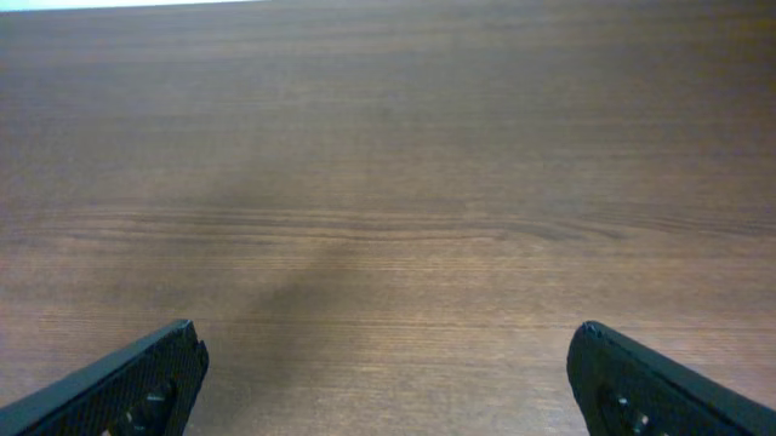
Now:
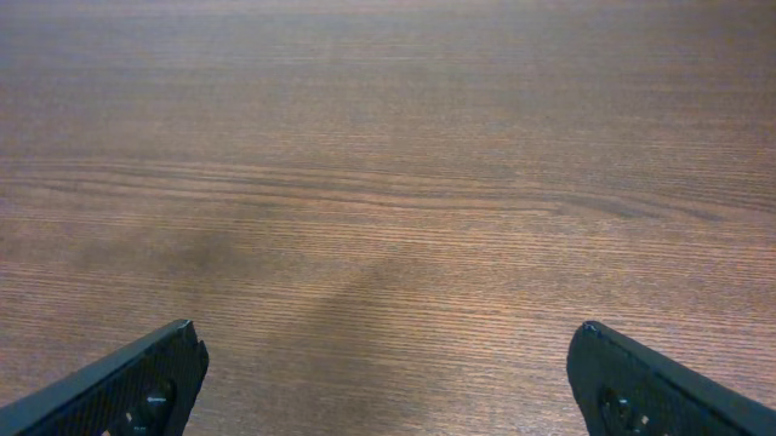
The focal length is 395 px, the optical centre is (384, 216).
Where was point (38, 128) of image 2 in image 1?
[52, 180]
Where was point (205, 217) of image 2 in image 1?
[212, 256]
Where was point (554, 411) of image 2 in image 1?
[494, 398]
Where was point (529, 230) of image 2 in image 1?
[477, 255]
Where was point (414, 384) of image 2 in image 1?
[389, 385]
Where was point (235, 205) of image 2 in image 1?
[236, 244]
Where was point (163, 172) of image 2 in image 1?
[170, 217]
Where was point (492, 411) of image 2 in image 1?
[449, 400]
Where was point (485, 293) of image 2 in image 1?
[442, 309]
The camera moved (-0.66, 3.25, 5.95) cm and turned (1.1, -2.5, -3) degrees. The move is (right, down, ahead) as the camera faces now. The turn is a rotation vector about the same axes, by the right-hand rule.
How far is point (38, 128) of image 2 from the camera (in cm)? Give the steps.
Same point in image 1: (52, 180)
Lens distortion: small
Without the rotation = (52, 180) rotated by (-1.1, 2.5, 3) degrees = (83, 172)
Shift in x = 83 - 38 = 45 px
Pixels from centre = 83 - 384 = -301 px
Depth = (focal length * move right - pixels from centre * move ahead) / shift = (395 * (-0.66) - (-301) * 5.95) / 45 = (-260.7 - (-1790.95)) / 45 = 1530.25 / 45 = 34.0 cm
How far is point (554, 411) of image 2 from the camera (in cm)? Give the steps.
Same point in image 1: (494, 398)
Lens distortion: small
Without the rotation = (494, 398) rotated by (-1.1, 2.5, 3) degrees = (504, 416)
Shift in x = 504 - 554 = -50 px
Pixels from centre = 504 - 384 = 120 px
Depth = (focal length * move right - pixels from centre * move ahead) / shift = (395 * (-0.66) - 120 * 5.95) / (-50) = (-260.7 - 714) / (-50) = -974.7 / (-50) = 19.5 cm
